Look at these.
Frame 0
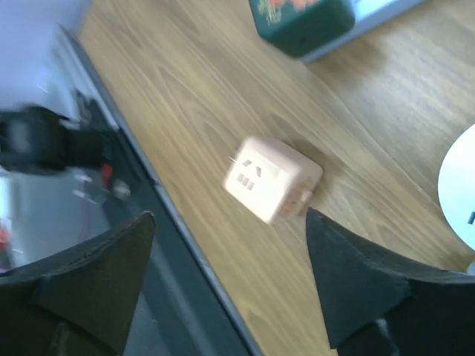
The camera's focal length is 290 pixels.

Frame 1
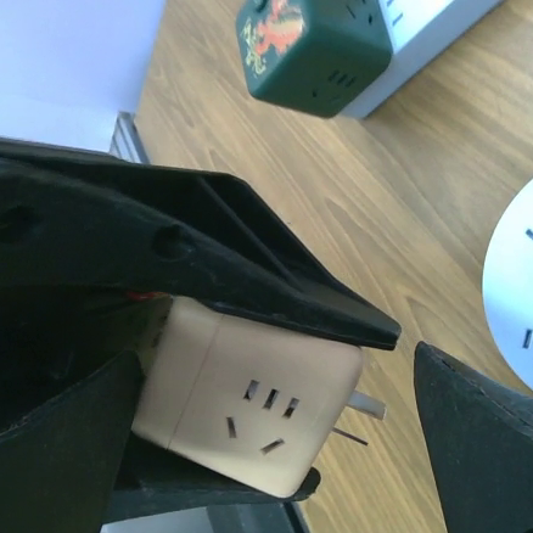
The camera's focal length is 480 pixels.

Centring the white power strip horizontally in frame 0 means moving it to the left.
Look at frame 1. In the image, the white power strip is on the right.
